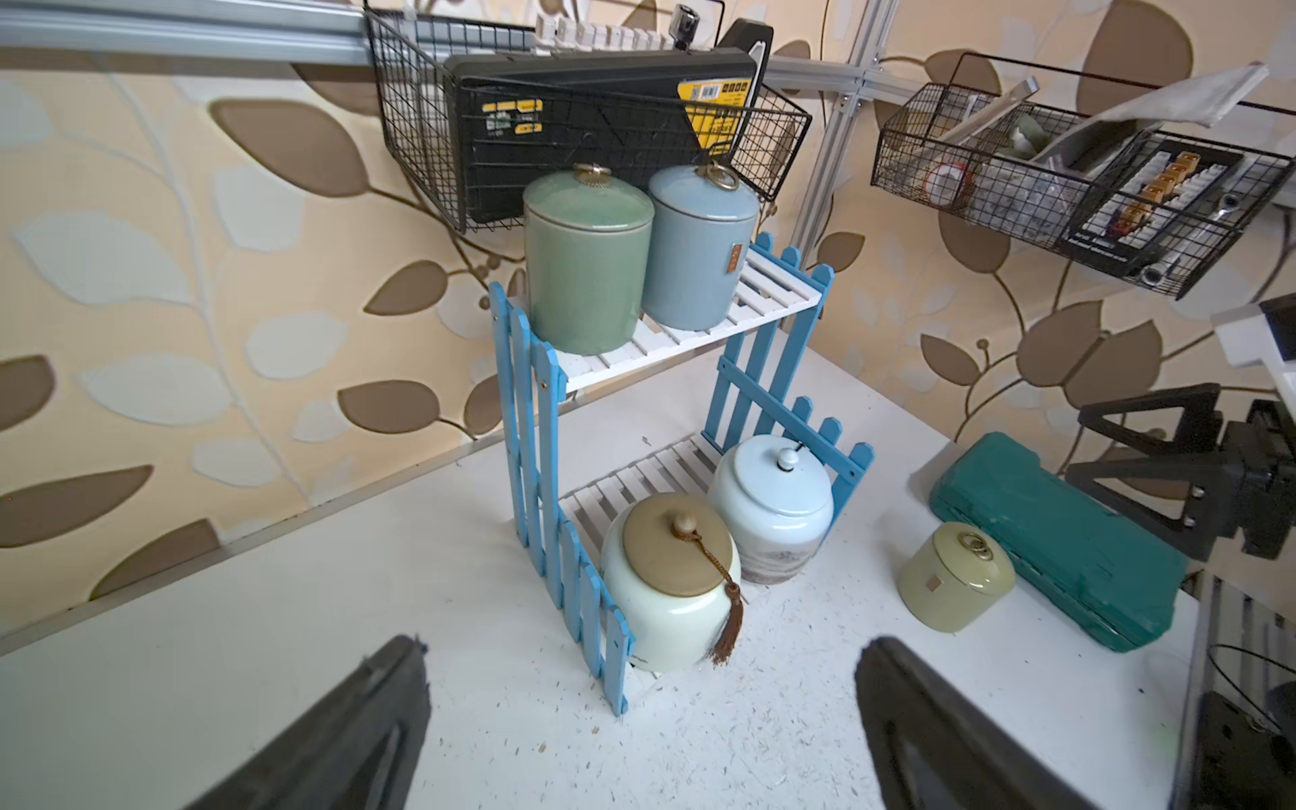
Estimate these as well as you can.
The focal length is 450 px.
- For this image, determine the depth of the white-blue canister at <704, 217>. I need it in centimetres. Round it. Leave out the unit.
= 29
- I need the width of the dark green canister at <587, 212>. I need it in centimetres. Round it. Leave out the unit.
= 7
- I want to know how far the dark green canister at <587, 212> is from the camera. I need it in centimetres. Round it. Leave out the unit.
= 25
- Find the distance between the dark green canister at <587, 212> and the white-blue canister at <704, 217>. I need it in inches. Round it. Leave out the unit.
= 3
